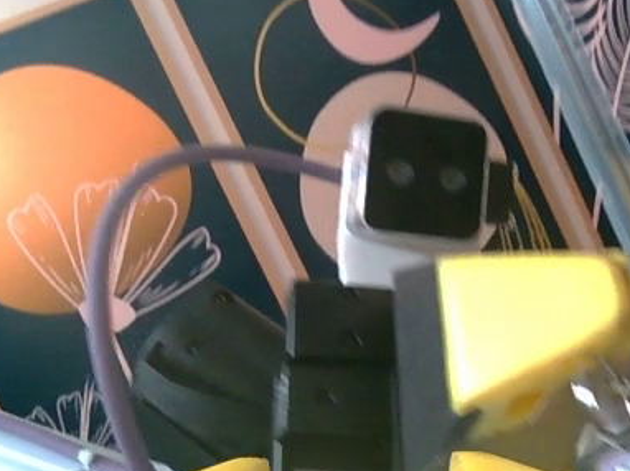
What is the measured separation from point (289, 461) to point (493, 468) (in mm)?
101

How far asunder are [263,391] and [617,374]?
0.492 ft

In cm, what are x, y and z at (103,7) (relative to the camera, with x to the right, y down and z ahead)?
(-22.6, -24.4, 71.0)

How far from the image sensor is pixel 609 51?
0.731 metres

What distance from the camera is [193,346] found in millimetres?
250

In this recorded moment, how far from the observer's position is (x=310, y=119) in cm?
74.8

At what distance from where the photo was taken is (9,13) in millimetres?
692

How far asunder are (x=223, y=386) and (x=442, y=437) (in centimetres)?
12.9

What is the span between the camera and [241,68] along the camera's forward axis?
28.98 inches

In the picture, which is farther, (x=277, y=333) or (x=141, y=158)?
(x=141, y=158)

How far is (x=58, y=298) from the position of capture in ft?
2.277

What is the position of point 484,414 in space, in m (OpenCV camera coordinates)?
(0.033, 0.035, 0.126)

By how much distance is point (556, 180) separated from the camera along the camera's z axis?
2.599ft

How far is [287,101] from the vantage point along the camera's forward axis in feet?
2.441

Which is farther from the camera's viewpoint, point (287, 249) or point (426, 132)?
point (287, 249)

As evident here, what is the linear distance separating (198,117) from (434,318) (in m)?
0.622

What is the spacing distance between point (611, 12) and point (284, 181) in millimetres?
406

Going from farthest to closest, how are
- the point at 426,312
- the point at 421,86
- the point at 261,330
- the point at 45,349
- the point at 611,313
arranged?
the point at 421,86
the point at 45,349
the point at 261,330
the point at 426,312
the point at 611,313

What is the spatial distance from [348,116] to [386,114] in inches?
22.06

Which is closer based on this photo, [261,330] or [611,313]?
[611,313]

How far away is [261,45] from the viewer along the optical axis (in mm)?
741

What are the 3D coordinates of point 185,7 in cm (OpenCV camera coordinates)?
(-14.1, -25.1, 72.6)

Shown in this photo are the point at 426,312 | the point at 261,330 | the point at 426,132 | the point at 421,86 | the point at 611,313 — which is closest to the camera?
the point at 611,313
